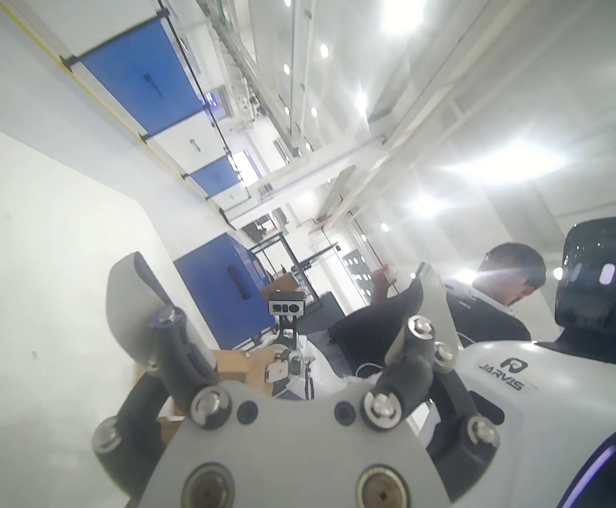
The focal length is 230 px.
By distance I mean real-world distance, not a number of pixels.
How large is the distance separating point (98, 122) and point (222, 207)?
4523mm

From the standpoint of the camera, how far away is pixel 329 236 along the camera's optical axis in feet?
25.38

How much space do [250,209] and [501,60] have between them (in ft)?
19.48

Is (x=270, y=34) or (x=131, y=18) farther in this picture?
(x=270, y=34)

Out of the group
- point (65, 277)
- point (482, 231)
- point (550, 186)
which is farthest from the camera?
point (482, 231)

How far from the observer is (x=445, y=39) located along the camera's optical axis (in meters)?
3.05

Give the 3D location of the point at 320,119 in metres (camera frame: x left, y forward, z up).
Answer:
(-0.608, 6.449, 3.815)

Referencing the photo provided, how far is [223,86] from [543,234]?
294.55 inches

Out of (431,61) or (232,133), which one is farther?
(232,133)

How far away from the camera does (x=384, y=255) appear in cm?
699.8

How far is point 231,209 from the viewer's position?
7.03 m

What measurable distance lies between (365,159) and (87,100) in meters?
5.84

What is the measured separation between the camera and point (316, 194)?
7.73 m

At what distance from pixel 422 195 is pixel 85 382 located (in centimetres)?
580.4

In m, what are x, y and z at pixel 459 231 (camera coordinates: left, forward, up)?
(-3.255, 4.566, 0.458)

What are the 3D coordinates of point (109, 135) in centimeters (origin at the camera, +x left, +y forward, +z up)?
(232.1, 267.4, 144.7)

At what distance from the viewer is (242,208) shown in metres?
6.94

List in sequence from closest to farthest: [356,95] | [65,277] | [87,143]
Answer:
1. [65,277]
2. [87,143]
3. [356,95]

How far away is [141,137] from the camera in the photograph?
3.56 metres

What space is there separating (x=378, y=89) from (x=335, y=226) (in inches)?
162.73

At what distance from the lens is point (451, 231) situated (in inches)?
187.26

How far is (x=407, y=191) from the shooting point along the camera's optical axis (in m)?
5.34

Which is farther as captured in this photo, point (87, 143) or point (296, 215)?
point (296, 215)
